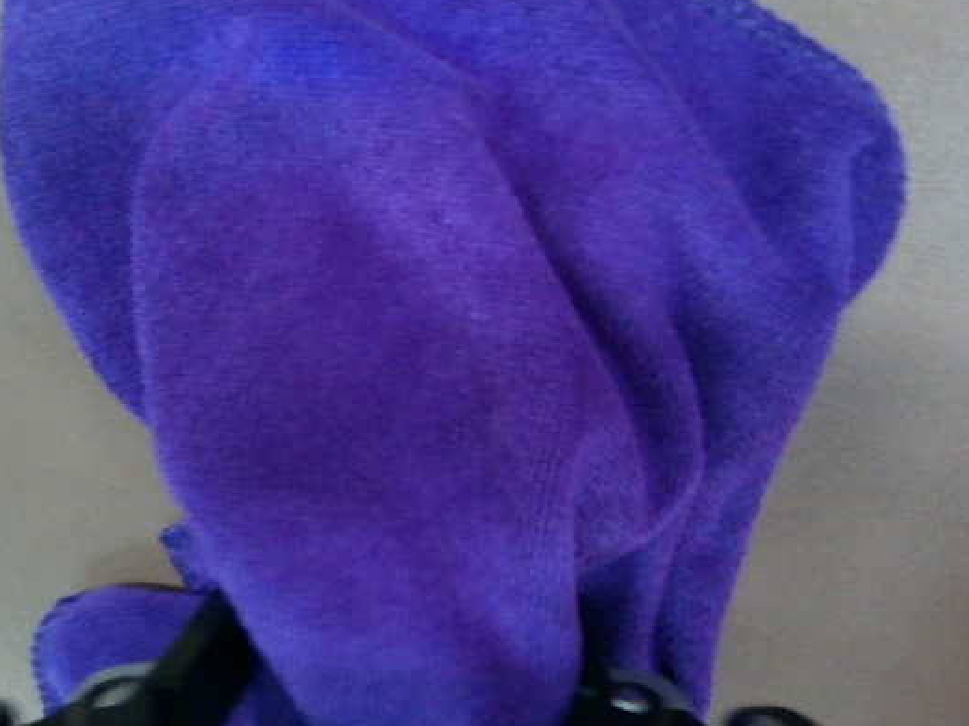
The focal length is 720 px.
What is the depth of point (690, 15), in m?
0.12
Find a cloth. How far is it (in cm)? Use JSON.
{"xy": [443, 321], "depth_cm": 11.2}
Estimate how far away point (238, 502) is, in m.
0.11
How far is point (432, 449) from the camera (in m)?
0.11
